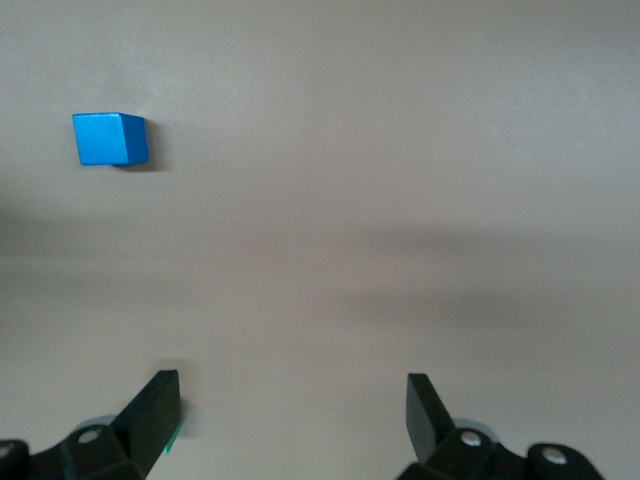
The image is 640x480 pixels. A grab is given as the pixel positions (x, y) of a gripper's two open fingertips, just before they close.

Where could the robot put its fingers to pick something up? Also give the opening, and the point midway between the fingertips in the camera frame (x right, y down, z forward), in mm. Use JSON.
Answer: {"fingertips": [[108, 103], [123, 174]], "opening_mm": 73, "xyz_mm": [-217, -107, 404]}

